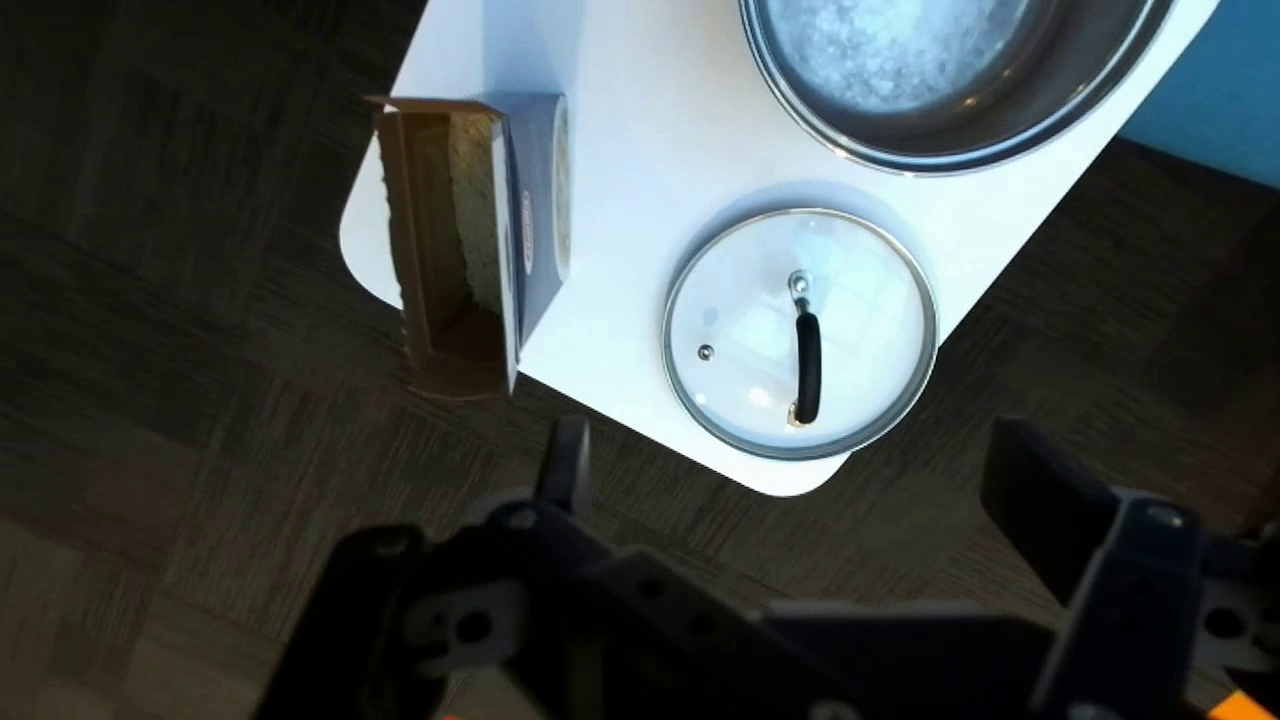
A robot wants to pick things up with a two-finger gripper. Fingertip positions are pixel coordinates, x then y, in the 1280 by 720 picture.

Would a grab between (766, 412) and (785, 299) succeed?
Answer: No

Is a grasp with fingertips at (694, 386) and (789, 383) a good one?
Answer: No

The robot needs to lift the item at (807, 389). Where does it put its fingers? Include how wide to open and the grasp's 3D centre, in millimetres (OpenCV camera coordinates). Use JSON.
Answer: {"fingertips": [[773, 359], [833, 359]], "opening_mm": 34, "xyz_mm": [90, -2, 417]}

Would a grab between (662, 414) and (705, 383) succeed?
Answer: Yes

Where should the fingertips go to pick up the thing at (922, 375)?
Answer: [[901, 299], [947, 283]]

